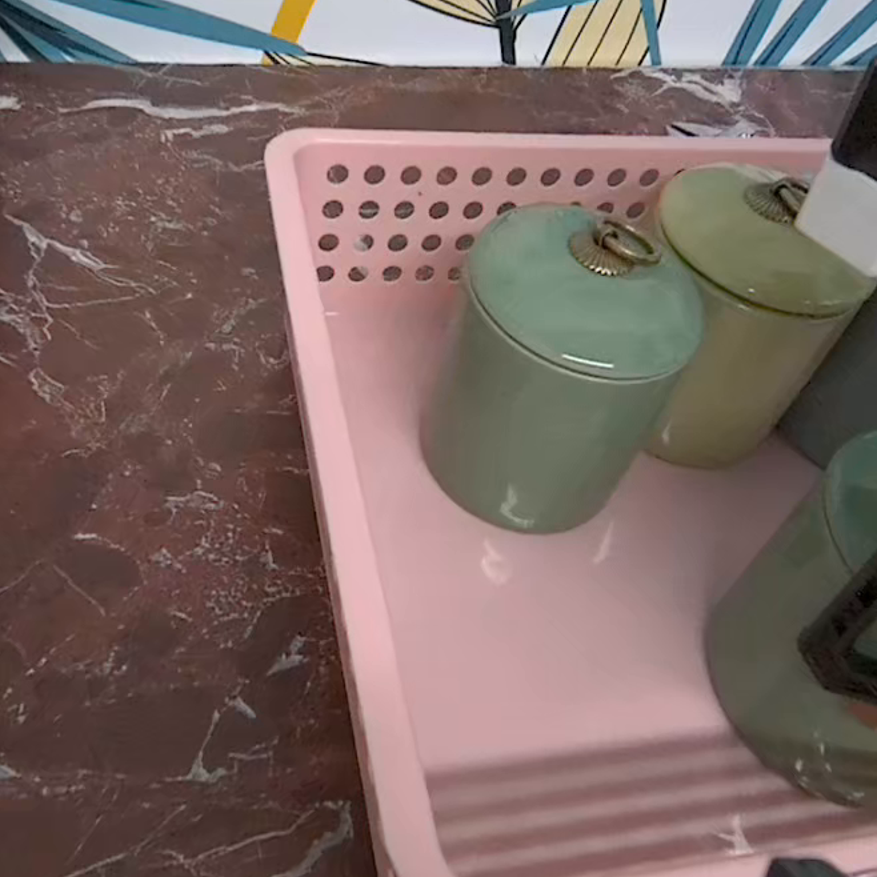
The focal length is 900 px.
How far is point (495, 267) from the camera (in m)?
0.29
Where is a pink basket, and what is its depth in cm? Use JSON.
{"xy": [575, 808], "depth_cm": 27.3}
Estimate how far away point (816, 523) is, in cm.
25.1
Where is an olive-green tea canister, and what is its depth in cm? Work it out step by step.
Location: (584, 313)
Edge pixels: (469, 510), (625, 223)
Apparent span = √((625 − 469)² + (510 − 223)²) = 327 px
True span ≈ 10.9 cm
Depth = focal length × true span / apparent span = 900 × 10.9 / 327 = 30.0 cm
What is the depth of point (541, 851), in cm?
26.4
